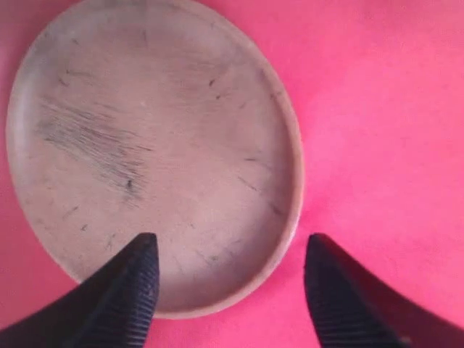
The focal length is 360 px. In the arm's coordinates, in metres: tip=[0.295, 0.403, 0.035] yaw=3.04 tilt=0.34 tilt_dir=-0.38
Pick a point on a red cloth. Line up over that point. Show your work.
Red cloth: pixel (370, 69)
Spot straight below the gripper: (263, 211)
Gap right in the image ~ 0.037 m
Gap up in the image ~ 0.063 m
Image right, in the arm's axes = (cos(yaw), sin(yaw)) = (cos(3.04), sin(3.04)) = (-0.995, 0.101)
Image up, in the arm's axes = (-sin(yaw), cos(yaw)) = (-0.101, -0.995)
Move = gap right * image right + gap up * image up = 0.037 * (-0.995, 0.101) + 0.063 * (-0.101, -0.995) = (-0.043, -0.059) m
New position = tip + move = (0.295, 0.403) + (-0.043, -0.059) = (0.252, 0.344) m
Length of the move = sqrt((-0.043)**2 + (-0.059)**2) = 0.073 m
Lined up already (within 0.02 m)? 0.073 >= 0.02, so no
